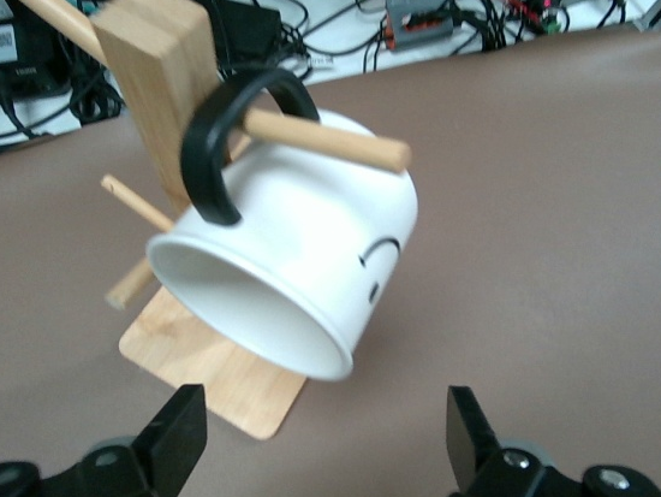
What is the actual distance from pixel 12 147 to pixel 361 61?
42.2 centimetres

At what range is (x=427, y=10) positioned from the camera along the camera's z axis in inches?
23.89

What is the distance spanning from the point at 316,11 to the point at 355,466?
1.908ft

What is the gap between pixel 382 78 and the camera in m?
0.597

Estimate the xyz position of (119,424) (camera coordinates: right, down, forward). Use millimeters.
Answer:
(-179, 150, 408)

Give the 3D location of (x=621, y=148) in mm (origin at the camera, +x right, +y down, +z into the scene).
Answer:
(380, -130, 581)

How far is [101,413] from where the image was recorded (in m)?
0.410

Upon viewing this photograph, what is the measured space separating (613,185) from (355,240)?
0.513 m

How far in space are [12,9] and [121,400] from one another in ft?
1.530

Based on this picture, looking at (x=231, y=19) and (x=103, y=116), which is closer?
(x=103, y=116)

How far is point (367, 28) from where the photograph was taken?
0.645m

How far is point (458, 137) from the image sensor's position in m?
0.567

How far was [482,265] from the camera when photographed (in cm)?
49.6

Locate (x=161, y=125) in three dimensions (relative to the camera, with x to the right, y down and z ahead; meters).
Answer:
(-0.062, -0.046, 0.175)

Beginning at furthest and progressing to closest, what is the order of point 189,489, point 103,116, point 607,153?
point 607,153 → point 103,116 → point 189,489

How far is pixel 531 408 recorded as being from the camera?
437 millimetres

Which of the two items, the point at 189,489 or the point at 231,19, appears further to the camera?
the point at 231,19

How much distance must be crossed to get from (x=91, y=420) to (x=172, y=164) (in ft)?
1.014

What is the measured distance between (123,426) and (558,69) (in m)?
0.677

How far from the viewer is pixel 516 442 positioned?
42.4 cm

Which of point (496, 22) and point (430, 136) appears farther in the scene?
point (496, 22)

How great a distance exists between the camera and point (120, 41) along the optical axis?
0.141 meters

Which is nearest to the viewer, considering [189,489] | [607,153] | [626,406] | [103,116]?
[189,489]
